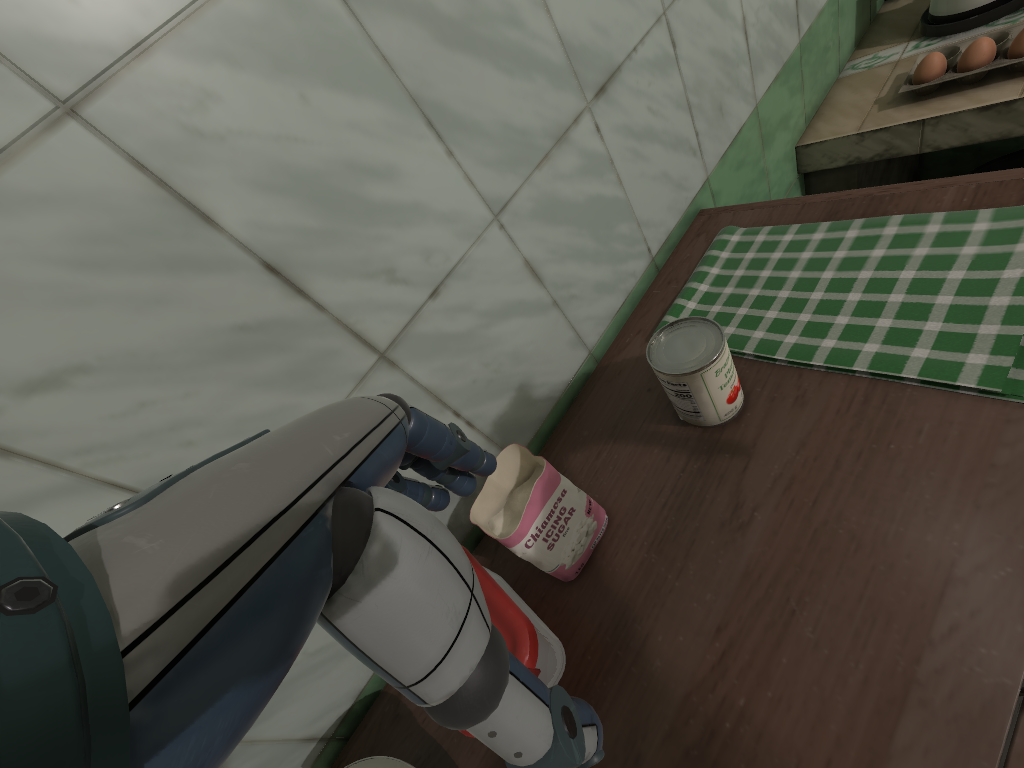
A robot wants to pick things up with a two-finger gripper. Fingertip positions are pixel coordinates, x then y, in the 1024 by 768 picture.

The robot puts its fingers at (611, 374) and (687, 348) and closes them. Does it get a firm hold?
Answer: No

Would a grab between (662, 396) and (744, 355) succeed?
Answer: Yes

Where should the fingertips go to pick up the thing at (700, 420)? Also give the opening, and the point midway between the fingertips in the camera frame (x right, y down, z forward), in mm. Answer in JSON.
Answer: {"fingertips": [[650, 379], [737, 346]], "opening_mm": 90, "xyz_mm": [194, -22, 398]}

